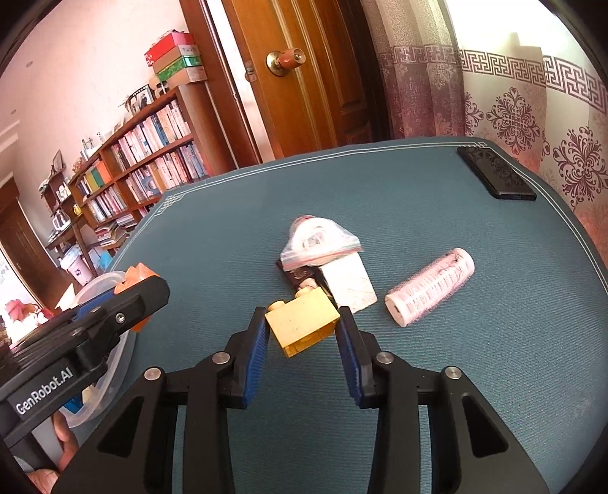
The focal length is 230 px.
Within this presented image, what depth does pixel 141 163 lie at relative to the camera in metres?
1.062

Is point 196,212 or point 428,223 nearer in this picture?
point 428,223

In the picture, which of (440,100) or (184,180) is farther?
(184,180)

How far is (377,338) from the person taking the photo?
0.145 meters

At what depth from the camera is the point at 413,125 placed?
46.1cm

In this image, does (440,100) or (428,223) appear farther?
(440,100)

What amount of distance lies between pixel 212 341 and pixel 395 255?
17.3 cm

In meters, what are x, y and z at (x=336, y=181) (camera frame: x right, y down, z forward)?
(0.051, -0.101, 0.316)

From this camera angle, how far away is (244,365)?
7.4 cm

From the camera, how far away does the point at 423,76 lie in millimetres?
362

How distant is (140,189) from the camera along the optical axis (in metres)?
1.237

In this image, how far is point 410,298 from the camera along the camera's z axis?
0.438 ft

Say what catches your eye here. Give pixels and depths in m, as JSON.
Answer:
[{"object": "yellow brick", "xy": [302, 323], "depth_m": 0.107}]

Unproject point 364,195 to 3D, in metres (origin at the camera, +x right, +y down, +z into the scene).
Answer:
(0.079, -0.071, 0.274)

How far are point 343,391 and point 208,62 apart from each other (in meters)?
1.353

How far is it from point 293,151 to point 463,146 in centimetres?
39.3

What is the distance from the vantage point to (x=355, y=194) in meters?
0.279

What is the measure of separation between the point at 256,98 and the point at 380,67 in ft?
1.367
